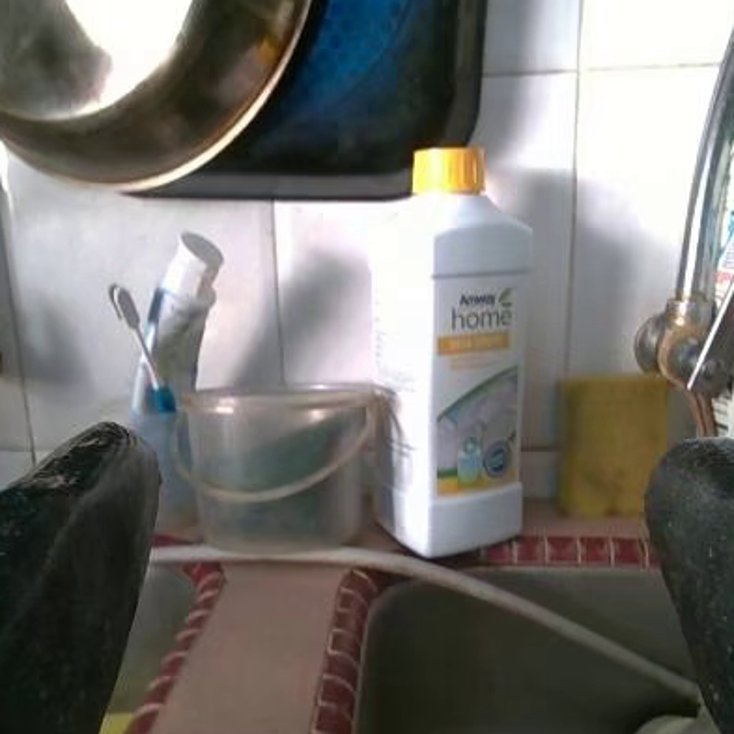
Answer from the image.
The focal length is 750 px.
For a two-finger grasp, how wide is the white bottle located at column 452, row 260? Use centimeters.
8.5 cm
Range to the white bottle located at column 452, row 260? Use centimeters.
38.9 cm
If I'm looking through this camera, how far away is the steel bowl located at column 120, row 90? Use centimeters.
39.7 cm
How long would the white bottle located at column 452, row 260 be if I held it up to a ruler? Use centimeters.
22.4 cm
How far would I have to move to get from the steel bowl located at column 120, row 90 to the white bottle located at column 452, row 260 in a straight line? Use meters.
0.198 m
